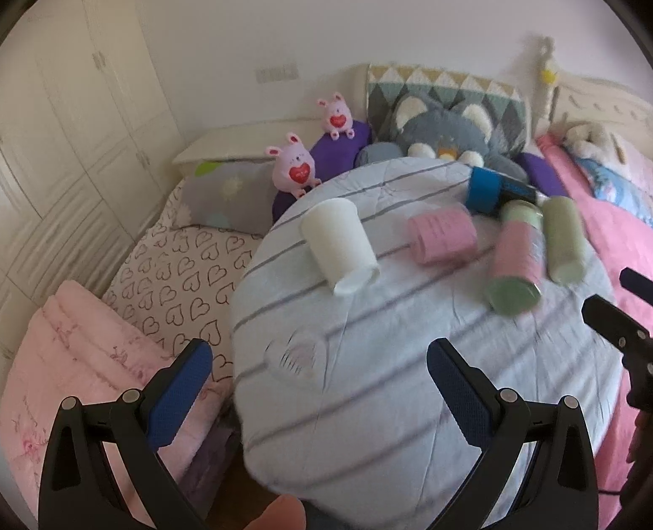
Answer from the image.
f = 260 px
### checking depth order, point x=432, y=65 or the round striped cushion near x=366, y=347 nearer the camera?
round striped cushion near x=366, y=347

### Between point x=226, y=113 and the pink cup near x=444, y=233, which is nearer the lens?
pink cup near x=444, y=233

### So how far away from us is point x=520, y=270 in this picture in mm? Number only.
199

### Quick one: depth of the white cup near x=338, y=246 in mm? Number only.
254

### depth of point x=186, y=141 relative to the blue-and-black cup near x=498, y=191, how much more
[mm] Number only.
1310

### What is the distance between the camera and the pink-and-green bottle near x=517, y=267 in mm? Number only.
203

